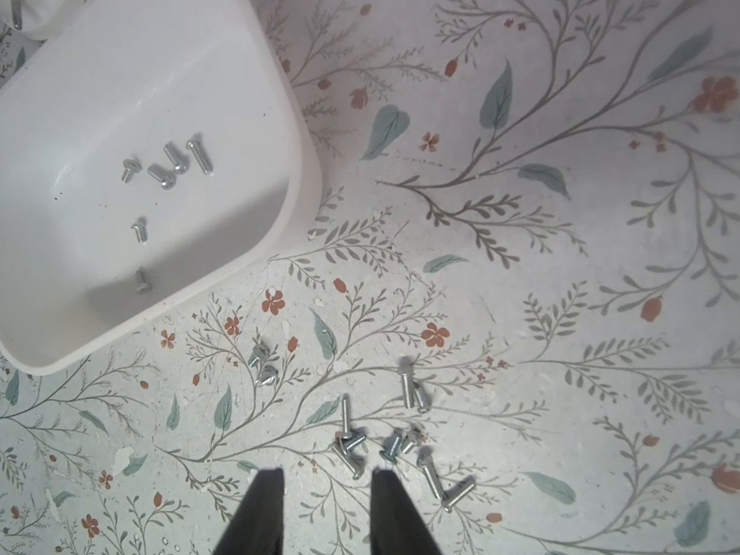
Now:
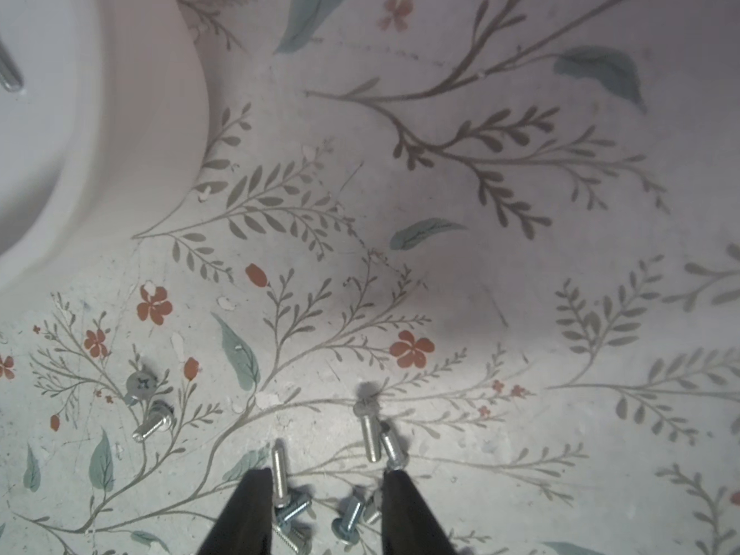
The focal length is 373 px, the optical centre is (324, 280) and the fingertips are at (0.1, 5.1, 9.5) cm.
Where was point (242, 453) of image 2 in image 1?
[321, 403]
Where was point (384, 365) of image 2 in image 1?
[417, 345]
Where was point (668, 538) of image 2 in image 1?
[605, 470]
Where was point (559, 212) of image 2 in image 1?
[523, 253]
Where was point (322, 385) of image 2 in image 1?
[377, 357]
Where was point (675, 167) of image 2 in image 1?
[589, 230]
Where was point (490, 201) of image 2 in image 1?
[483, 246]
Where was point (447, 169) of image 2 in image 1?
[457, 226]
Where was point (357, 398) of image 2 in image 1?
[399, 366]
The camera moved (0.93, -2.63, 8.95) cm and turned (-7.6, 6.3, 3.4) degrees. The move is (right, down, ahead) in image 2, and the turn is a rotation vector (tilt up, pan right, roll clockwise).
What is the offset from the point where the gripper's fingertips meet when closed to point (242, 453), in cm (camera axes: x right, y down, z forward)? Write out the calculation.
Match in image 1: (321, 403)
Lens distortion: small
Corrected for the turn = (321, 403) rotated by (7.6, -6.3, -3.4) degrees = (286, 352)
Parallax in y = 352 - 453 = -101 px
Pixels from centre = 352 - 280 = 72 px
Depth = (focal length * move down - pixels from centre * move ahead) / parallax = (373 * (-2.63) - 72 * 8.95) / (-101) = (-980.99 - 644.4) / (-101) = -1625.39 / (-101) = 16.1 cm
Right of the camera ≈ -3.5 cm
Down from the camera ≈ 6.9 cm
Offset = (right, down, depth) - fingertips = (-3.5, 6.9, 16.1) - (0.1, 5.1, 9.5) = (-3.6, 1.8, 6.6) cm
Between the fingers? no
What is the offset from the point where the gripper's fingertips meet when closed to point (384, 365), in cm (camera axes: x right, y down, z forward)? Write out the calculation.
Match in image 1: (417, 345)
Lens distortion: small
Corrected for the turn = (417, 345) rotated by (7.6, -6.3, -3.4) degrees = (376, 290)
Parallax in y = 290 - 365 = -75 px
Pixels from centre = 290 - 280 = 10 px
Depth = (focal length * move down - pixels from centre * move ahead) / parallax = (373 * (-2.63) - 10 * 8.95) / (-75) = (-980.99 - 89.5) / (-75) = -1070.49 / (-75) = 14.3 cm
Right of the camera ≈ 2.3 cm
Down from the camera ≈ 3.0 cm
Offset = (right, down, depth) - fingertips = (2.3, 3.0, 14.3) - (0.1, 5.1, 9.5) = (2.2, -2.1, 4.8) cm
Between the fingers? no
